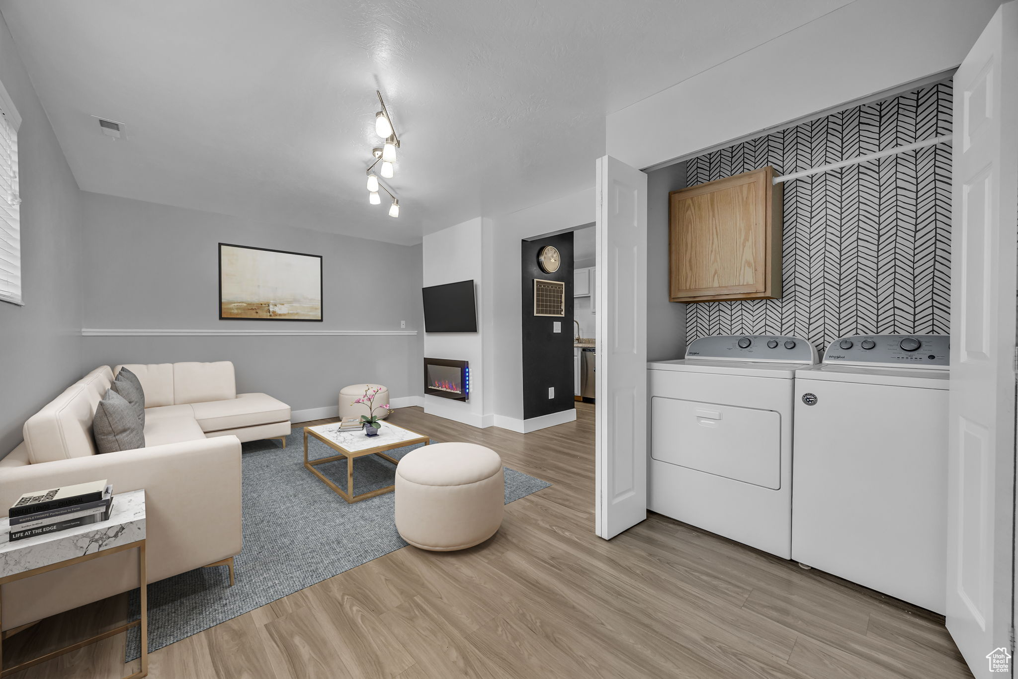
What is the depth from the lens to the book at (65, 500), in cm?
125.8
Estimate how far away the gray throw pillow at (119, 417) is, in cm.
186.7
